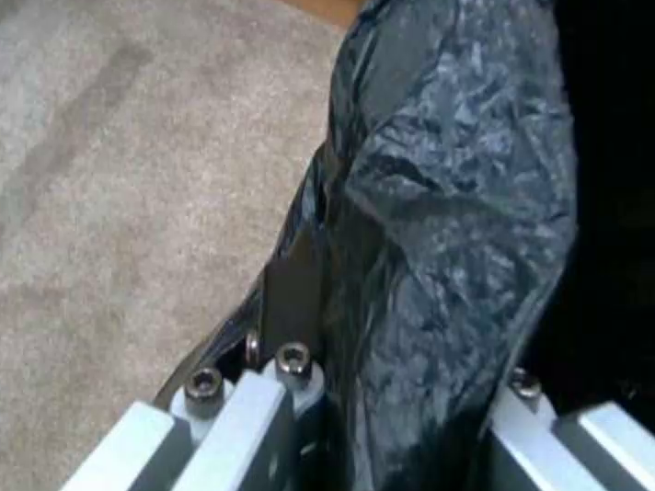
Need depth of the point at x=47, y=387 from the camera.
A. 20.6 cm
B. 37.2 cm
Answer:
B
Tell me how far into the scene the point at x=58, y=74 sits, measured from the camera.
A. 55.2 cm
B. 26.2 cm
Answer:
A
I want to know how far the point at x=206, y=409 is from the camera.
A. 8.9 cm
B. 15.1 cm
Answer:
A
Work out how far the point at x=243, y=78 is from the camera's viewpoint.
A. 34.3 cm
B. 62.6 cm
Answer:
B
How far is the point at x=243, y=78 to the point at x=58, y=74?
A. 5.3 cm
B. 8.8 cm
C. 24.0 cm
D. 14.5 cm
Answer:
C
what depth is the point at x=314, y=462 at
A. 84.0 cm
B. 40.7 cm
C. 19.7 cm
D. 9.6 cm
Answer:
D
